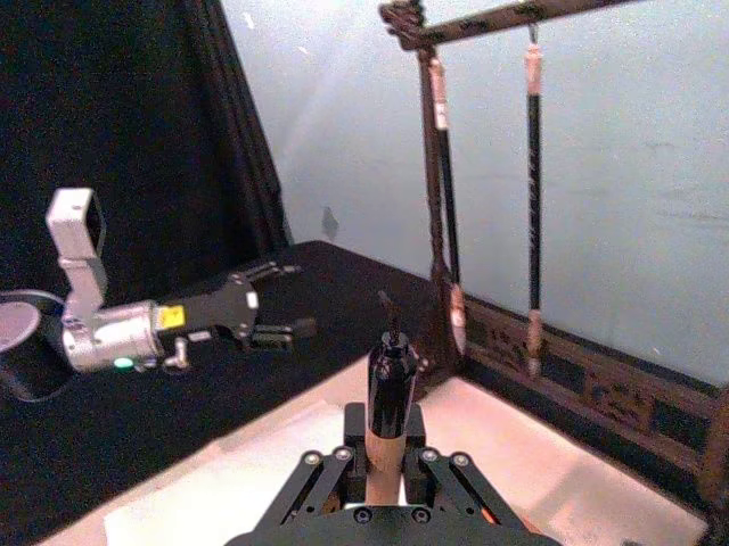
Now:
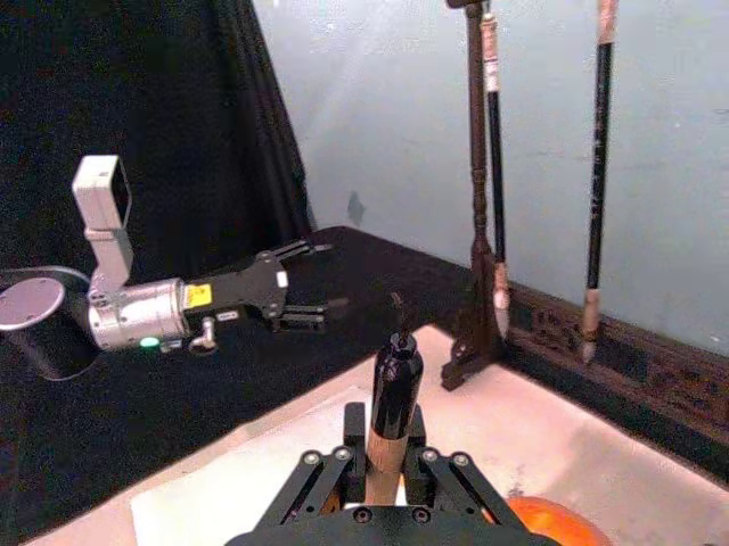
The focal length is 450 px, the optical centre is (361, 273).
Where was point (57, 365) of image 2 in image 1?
[31, 387]
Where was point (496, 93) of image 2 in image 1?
[445, 130]
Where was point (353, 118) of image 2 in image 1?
[325, 138]
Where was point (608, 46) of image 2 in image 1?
[536, 96]
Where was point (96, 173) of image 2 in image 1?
[70, 207]
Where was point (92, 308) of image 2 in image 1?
[67, 332]
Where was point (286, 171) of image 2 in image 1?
[261, 187]
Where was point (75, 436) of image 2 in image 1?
[48, 455]
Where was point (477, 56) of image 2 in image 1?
[429, 95]
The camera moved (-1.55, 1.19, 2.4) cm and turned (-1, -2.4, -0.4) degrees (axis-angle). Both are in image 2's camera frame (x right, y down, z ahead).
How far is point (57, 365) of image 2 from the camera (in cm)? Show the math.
Same point in image 1: (31, 387)
Lens distortion: small
Without the rotation = (31, 387) rotated by (1, 2.4, 0.4) degrees = (60, 373)
Parallax in y = 373 − 365 = 8 px, too small to triangulate
Estimated depth ≈ 39.2 cm
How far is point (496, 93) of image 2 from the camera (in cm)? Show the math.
Same point in image 1: (445, 130)
Lens distortion: small
Without the rotation = (445, 130) rotated by (1, 2.4, 0.4) degrees = (466, 121)
Parallax in x = 466 − 496 = -30 px
Pixels from centre = 466 − 361 = 105 px
Depth = (focal length × move right − pixels from centre × move ahead) ÷ parallax = (450 × (-1.55) − 105 × 2.4) ÷ (-30) = (-697.5 − 252) ÷ (-30) = -949.5 ÷ (-30) = 31.6 cm
